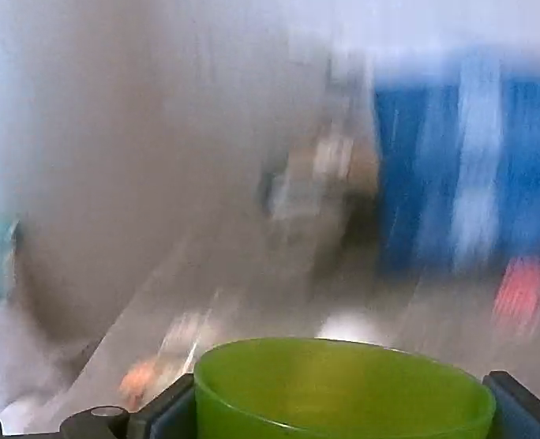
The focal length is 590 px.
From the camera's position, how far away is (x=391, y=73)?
502 millimetres

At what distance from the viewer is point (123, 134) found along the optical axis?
82.5 centimetres

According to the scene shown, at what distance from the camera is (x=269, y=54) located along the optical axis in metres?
0.768

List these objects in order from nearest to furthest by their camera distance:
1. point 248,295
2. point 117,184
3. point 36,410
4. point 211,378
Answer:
point 211,378 < point 248,295 < point 36,410 < point 117,184

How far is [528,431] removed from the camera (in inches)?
3.87

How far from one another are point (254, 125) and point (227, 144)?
46 mm

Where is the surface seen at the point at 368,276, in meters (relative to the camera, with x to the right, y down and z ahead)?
(0.097, 0.056, 0.573)

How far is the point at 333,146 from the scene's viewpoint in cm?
62.4

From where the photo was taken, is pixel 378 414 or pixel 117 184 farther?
pixel 117 184

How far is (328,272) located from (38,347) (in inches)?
18.89

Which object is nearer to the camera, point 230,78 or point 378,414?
point 378,414

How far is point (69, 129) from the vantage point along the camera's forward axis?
2.727ft

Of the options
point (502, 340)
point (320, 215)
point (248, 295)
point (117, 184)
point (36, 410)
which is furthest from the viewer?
point (117, 184)

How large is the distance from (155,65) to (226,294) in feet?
1.199

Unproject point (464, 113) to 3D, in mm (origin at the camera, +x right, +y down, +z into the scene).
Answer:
(174, -98, 507)

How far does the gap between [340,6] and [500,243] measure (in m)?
0.383

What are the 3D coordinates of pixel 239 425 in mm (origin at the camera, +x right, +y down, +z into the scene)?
(-6, 38, 103)

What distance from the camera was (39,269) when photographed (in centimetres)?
91.1

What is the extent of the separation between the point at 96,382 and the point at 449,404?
1.352ft

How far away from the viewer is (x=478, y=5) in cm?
71.3

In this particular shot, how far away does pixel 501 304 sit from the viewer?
0.456m

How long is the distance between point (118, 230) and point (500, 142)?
1.898 feet

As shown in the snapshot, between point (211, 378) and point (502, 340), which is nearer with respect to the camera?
point (211, 378)
